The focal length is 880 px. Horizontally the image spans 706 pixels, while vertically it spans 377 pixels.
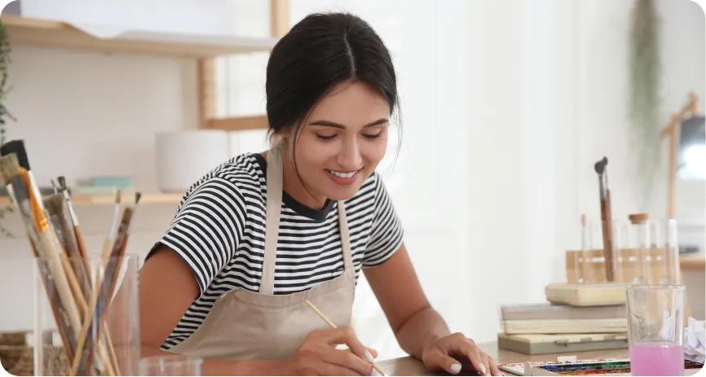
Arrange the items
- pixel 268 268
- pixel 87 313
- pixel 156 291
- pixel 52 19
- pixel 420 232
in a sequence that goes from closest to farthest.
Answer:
pixel 87 313
pixel 156 291
pixel 268 268
pixel 52 19
pixel 420 232

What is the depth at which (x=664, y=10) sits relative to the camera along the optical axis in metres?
3.56

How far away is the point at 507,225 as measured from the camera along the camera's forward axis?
3.92 metres

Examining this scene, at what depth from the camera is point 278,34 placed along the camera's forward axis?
9.23 ft

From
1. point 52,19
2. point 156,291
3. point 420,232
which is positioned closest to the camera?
point 156,291

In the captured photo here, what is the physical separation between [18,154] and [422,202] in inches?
112

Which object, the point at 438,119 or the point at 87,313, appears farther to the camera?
the point at 438,119

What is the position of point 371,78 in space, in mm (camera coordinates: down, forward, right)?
(-187, 1493, 31)

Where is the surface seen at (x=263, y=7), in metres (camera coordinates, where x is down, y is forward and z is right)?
(-0.66, 3.20, -0.33)

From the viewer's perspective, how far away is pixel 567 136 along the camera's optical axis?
3840 mm

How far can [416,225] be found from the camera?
12.1 feet

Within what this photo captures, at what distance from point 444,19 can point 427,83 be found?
32 cm

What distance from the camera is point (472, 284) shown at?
3984 millimetres

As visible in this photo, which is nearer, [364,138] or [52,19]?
[364,138]

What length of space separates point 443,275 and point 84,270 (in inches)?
119

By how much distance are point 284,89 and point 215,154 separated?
1.27 meters

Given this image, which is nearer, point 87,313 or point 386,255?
point 87,313

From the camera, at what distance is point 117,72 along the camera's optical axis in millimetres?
2865

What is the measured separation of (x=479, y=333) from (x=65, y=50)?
2.19m

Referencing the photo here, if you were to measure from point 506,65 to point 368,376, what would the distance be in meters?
2.79

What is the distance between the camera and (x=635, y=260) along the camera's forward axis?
178 cm

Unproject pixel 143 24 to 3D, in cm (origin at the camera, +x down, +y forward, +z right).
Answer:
(-49, 263, -63)

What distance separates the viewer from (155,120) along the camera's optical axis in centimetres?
294
